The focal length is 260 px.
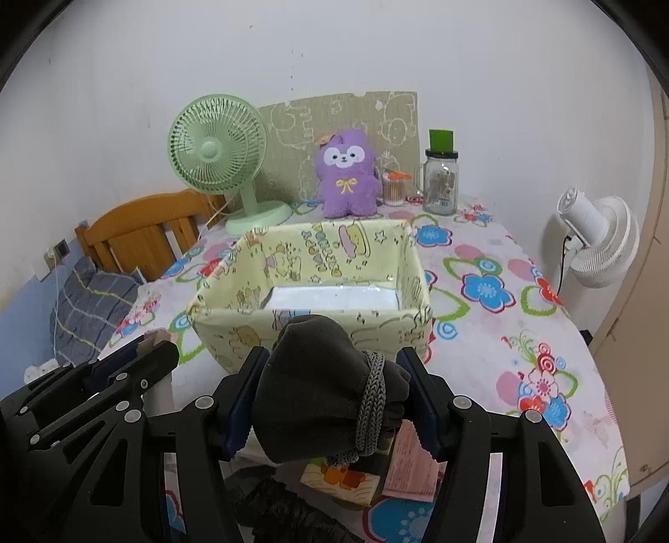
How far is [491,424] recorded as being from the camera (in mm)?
63

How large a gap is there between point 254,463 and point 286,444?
0.12 m

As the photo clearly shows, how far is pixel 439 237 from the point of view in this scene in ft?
1.42

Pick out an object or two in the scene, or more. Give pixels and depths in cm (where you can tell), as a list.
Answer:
- yellow fabric bin (310, 267): 31.9 cm
- glass jar (439, 183)
- floral cloth (501, 301): 28.5 cm

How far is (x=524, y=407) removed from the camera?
0.17m

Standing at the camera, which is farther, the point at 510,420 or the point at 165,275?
the point at 165,275

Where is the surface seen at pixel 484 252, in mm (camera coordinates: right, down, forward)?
(257, -57, 379)

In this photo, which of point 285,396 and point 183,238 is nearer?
point 285,396

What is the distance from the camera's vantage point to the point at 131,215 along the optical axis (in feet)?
2.35

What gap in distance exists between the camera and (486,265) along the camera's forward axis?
1.148 feet

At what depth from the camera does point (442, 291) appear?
0.32 metres

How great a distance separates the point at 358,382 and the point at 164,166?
0.88 m

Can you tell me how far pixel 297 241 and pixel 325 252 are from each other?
36 mm

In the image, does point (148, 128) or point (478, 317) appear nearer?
point (478, 317)

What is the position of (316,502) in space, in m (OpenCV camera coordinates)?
(-0.012, 0.155, 0.136)

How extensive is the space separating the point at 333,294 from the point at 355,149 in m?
0.38

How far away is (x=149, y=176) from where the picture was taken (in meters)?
0.65

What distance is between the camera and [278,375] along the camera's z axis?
0.08 meters
